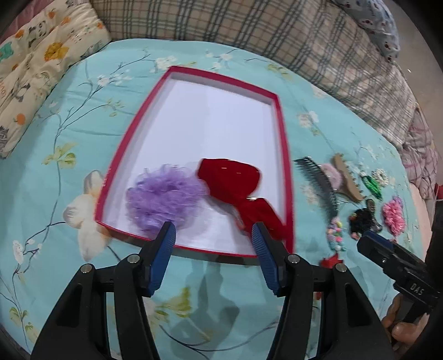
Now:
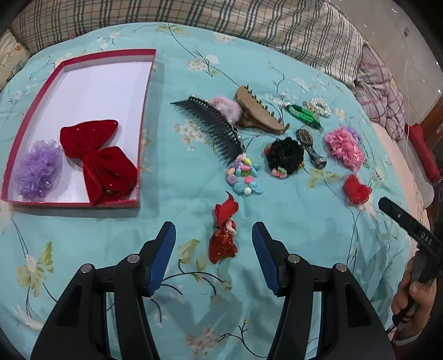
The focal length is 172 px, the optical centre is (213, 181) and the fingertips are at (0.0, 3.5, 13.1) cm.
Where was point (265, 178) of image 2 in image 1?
[348, 239]
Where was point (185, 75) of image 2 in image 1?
[296, 129]
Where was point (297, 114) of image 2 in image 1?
[368, 184]
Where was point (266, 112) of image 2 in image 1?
[353, 183]
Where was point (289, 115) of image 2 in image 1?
[363, 184]
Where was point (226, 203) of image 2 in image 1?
[329, 258]
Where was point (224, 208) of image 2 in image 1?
[331, 262]
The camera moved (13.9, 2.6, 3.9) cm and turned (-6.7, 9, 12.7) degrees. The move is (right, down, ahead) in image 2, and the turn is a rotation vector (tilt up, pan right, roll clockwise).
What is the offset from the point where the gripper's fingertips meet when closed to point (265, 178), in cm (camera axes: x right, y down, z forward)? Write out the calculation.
Match in image 1: (348, 239)
Lens distortion: too large to triangulate
Depth ≈ 21.6 cm
Right of the camera ≈ 6.8 cm
Down from the camera ≈ -0.4 cm
From the fingertips = (right, down, depth) − fingertips = (6.8, -0.4, 21.6) − (0.0, 3.5, 13.1) = (6.8, -3.9, 8.5) cm
Between the fingers? no
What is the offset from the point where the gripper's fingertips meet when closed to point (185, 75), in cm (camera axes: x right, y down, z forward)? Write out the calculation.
Match in image 1: (296, 129)
Lens distortion: too large to triangulate
Depth ≈ 26.2 cm
Right of the camera ≈ -5.0 cm
Down from the camera ≈ -19.2 cm
From the fingertips = (right, down, depth) − fingertips = (-5.0, -19.2, 26.2) − (0.0, 3.5, 13.1) = (-5.0, -22.7, 13.1) cm
Between the fingers? no
